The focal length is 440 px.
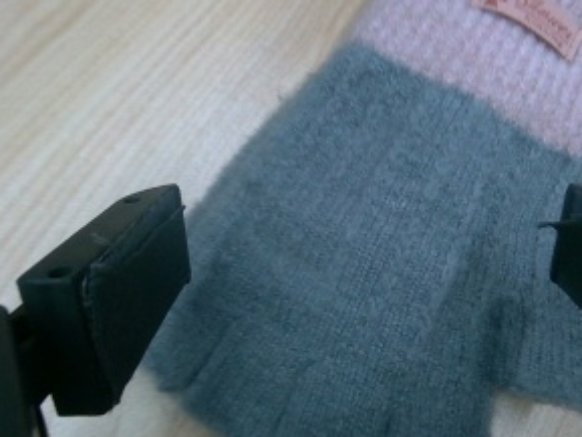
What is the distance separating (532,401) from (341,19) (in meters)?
0.139

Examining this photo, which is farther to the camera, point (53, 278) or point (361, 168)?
point (361, 168)

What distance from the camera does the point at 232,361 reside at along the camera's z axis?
0.113 m

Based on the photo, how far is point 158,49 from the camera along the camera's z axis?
0.498 ft

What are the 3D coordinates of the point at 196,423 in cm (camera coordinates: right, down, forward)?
(-2.4, 5.2, 11.4)

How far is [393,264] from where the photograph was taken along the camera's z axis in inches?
4.63

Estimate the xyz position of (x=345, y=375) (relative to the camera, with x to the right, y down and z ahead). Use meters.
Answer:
(0.014, 0.040, 0.110)

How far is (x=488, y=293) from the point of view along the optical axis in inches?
4.59

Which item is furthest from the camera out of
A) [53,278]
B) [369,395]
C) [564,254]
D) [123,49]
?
[123,49]

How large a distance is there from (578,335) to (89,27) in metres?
0.178

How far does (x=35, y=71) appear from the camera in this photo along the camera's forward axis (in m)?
0.149

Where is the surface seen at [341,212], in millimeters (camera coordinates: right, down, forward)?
(14, -2, 122)

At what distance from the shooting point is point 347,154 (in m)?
0.128

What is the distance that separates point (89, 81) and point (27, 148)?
0.092ft

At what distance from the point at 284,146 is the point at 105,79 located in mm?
65

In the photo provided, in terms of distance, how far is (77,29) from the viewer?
0.155 meters

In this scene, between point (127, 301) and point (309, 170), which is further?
point (309, 170)

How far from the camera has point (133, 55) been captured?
0.151 metres

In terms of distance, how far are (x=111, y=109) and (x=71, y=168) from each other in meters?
0.022

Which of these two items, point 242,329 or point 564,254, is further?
point 242,329

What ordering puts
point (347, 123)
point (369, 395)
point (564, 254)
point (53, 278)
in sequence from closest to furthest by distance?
point (53, 278) < point (564, 254) < point (369, 395) < point (347, 123)

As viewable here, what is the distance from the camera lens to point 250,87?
14.7 centimetres

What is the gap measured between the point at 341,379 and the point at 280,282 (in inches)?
1.14
